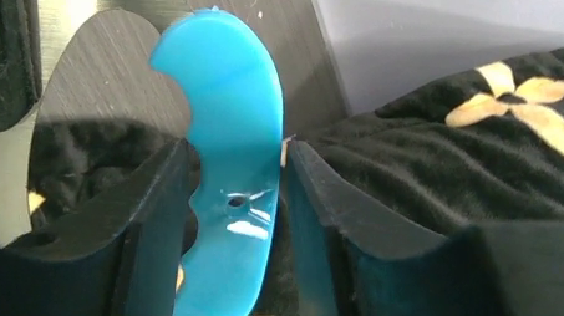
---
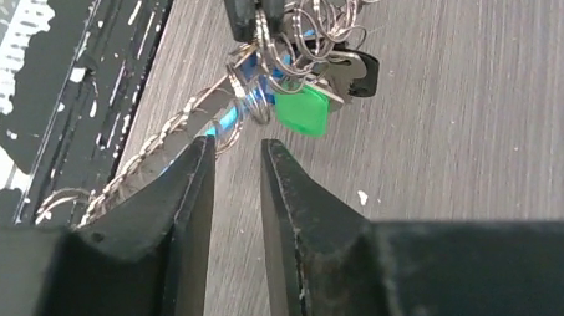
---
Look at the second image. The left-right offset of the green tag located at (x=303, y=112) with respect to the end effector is 1.0 in right.
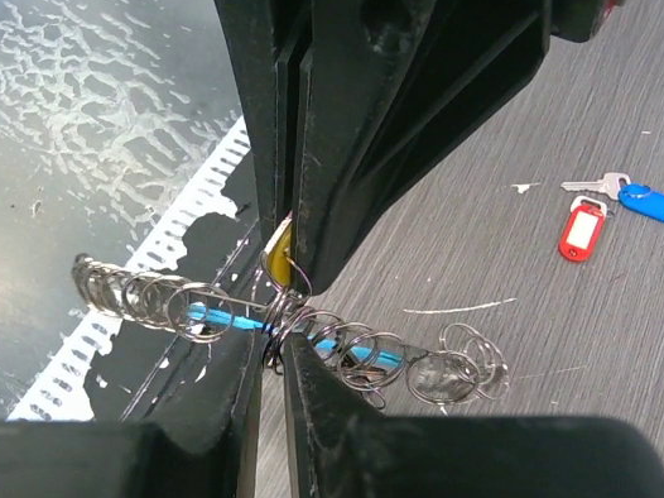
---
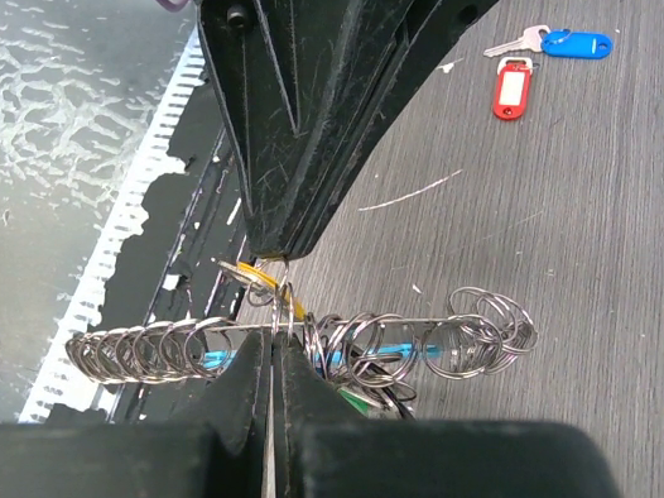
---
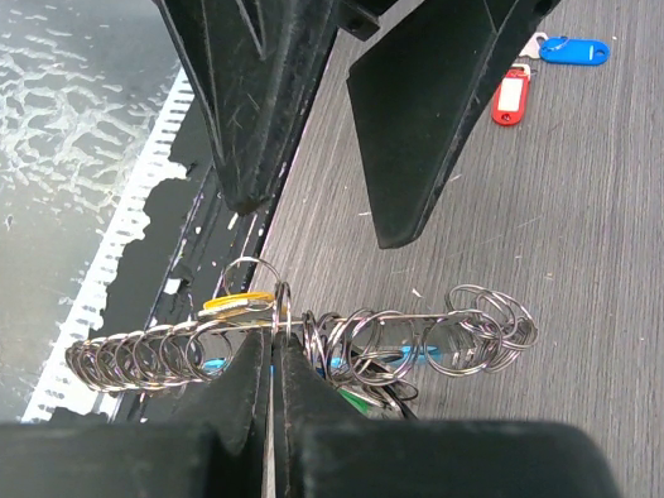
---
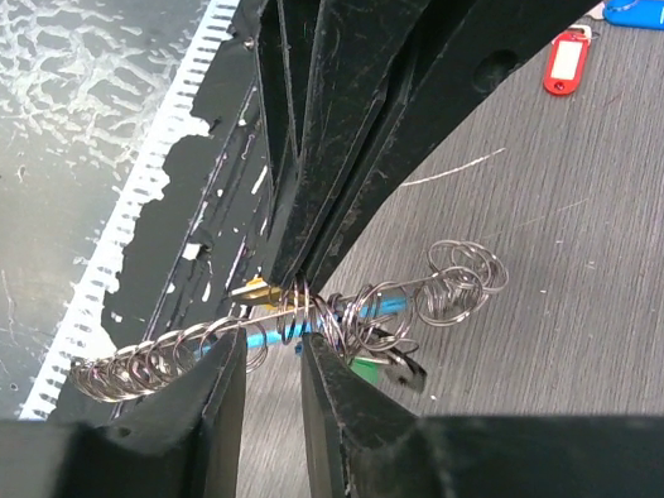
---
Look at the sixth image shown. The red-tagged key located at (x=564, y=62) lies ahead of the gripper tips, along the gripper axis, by 10.0 in.
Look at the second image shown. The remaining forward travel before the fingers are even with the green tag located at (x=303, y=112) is 1.2 in.
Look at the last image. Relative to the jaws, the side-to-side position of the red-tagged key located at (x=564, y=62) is 7.9 in right.
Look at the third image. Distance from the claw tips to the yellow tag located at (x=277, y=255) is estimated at 1.5 in.
